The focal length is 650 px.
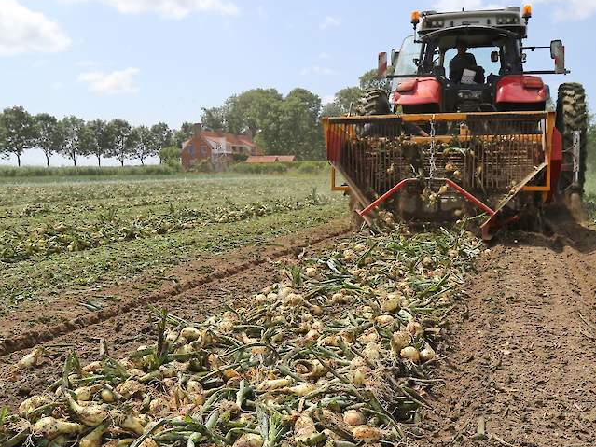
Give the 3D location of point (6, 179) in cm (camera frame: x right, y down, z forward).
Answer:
(-1770, -265, 3996)

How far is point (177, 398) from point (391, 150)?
5976 millimetres

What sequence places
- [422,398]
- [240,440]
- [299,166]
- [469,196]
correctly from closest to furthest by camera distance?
[240,440]
[422,398]
[469,196]
[299,166]

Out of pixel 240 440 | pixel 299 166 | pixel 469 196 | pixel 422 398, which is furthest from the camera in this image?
pixel 299 166

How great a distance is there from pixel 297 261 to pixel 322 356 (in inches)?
142

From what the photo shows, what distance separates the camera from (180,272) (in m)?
6.89

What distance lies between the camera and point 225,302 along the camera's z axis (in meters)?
5.62

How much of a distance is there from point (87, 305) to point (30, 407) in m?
2.46

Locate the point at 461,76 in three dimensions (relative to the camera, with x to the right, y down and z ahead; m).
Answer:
(2.56, -2.30, 10.11)

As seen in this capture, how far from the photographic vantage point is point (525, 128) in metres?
8.25

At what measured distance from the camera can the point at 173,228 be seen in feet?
34.2

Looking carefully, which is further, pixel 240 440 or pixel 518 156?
pixel 518 156

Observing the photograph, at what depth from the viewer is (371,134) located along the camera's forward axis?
8976 mm

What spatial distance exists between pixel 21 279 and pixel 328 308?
3.26 metres

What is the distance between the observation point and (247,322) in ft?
15.3

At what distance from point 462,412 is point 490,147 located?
17.6 feet

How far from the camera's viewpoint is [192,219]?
37.5 ft

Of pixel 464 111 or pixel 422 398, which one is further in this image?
pixel 464 111

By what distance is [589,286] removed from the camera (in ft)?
20.6

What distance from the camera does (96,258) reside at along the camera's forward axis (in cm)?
749

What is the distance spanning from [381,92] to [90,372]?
289 inches

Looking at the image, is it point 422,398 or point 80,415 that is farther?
point 422,398

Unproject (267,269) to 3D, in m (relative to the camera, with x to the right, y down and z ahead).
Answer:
(-0.34, 0.50, 7.15)
